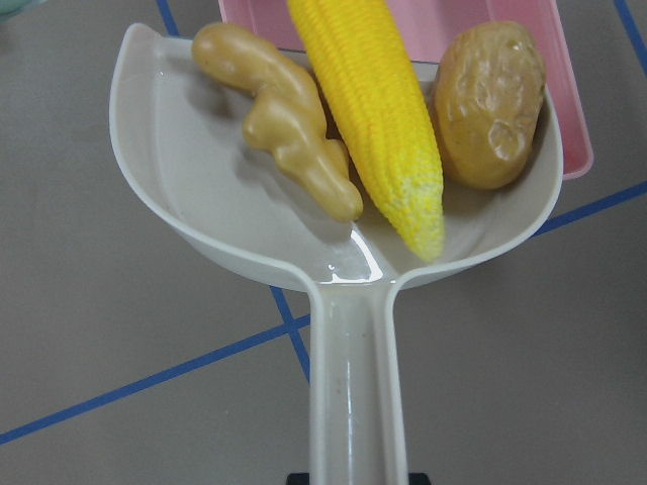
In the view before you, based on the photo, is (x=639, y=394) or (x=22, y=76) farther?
(x=22, y=76)

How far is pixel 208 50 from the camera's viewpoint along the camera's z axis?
22.3cm

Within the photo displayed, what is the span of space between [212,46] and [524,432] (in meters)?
0.421

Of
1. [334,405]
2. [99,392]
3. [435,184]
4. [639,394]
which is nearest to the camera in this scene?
[334,405]

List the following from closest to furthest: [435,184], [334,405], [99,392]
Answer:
[334,405], [435,184], [99,392]

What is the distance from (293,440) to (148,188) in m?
0.335

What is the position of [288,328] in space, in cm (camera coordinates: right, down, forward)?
(-3.4, 8.1, 45.6)

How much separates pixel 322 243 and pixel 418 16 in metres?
0.311

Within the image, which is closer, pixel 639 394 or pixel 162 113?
pixel 162 113

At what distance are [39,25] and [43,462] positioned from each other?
446 mm

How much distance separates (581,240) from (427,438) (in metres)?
0.234

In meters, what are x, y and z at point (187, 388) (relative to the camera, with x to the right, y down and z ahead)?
(-0.135, 0.142, 0.466)

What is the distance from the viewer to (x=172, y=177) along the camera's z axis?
226 mm

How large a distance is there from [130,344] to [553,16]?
468 mm

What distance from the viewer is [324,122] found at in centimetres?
22.7

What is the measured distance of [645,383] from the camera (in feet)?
1.409

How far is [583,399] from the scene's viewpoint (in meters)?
0.434

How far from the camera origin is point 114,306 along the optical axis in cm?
47.1

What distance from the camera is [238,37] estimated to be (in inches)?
8.79

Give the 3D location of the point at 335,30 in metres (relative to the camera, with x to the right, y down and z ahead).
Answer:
(0.005, -0.102, 0.224)

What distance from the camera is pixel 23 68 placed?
477 millimetres

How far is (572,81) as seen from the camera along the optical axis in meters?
0.340

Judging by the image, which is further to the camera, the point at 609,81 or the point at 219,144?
the point at 609,81
